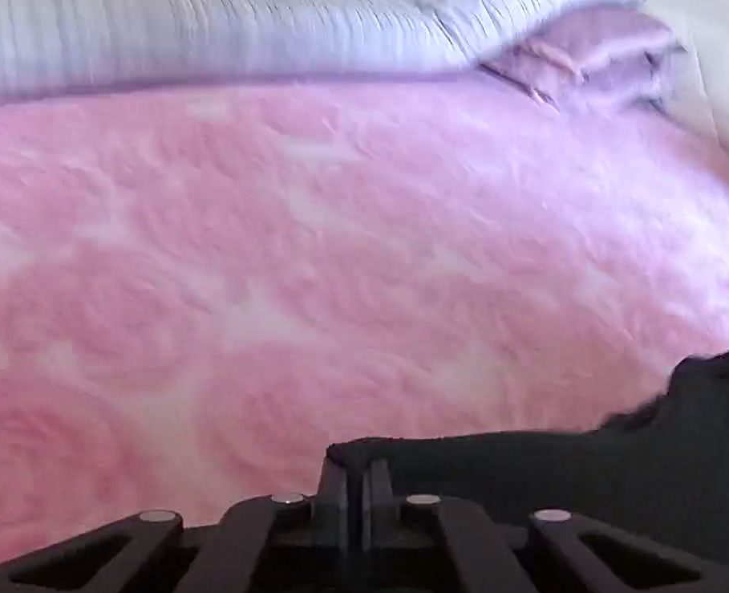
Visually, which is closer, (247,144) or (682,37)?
(247,144)

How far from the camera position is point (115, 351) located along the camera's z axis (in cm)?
27.8

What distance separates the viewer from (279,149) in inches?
20.04

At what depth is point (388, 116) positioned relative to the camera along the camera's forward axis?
2.087 ft

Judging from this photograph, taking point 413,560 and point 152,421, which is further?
point 152,421

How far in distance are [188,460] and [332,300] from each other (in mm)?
142

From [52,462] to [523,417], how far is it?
0.747 ft

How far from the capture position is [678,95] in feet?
3.85

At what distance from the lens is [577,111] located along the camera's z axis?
879mm

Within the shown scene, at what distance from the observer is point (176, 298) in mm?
321

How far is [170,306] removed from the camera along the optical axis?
31.5 centimetres

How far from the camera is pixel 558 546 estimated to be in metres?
0.08

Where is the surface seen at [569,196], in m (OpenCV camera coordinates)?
(0.203, -0.101, 0.570)

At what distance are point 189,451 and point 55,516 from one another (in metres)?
0.06

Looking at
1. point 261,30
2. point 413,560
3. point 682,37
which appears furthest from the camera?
point 682,37

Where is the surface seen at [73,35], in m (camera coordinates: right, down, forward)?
(-0.300, -0.276, 0.532)

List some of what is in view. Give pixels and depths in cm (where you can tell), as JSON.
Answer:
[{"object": "pink rose-patterned bedspread", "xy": [206, 294], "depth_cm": 33.0}, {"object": "black garment", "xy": [647, 488]}, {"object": "rolled white-lilac duvet", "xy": [126, 23], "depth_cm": 56.0}]

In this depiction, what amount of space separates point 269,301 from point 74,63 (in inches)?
16.14
